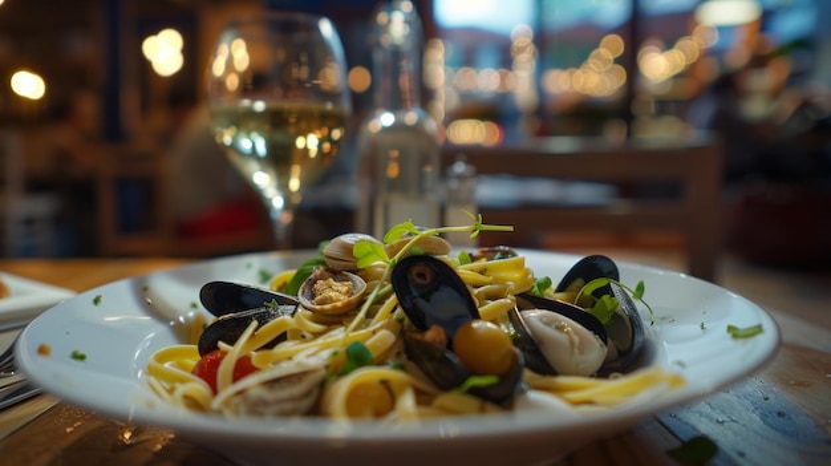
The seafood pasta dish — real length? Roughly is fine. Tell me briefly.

Estimated 178 mm.

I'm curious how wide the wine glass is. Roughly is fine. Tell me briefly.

Approximately 79 mm.

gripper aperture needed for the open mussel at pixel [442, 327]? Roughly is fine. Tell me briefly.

Maybe 30 mm.

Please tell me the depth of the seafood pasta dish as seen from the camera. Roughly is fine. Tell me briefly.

370 mm from the camera.

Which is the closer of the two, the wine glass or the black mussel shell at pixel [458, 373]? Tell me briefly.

The black mussel shell is nearer the lens.

